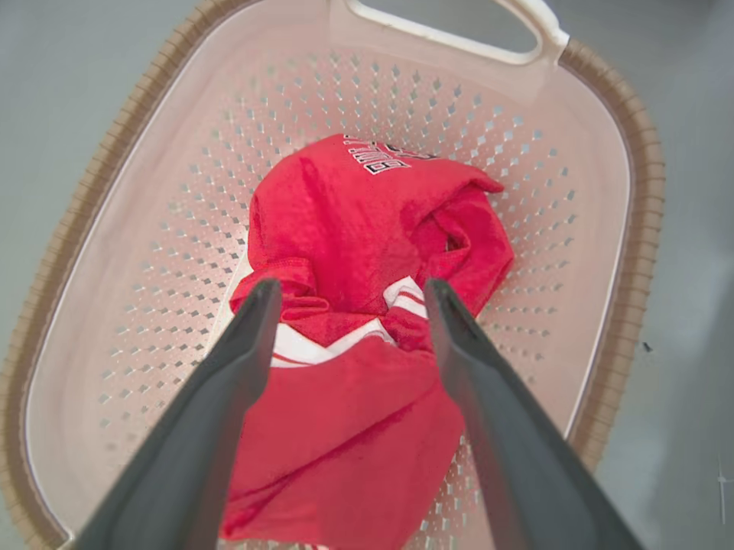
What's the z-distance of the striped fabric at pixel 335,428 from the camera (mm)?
164

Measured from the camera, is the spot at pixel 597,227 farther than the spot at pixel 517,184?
nope

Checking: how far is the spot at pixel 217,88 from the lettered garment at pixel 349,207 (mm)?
98

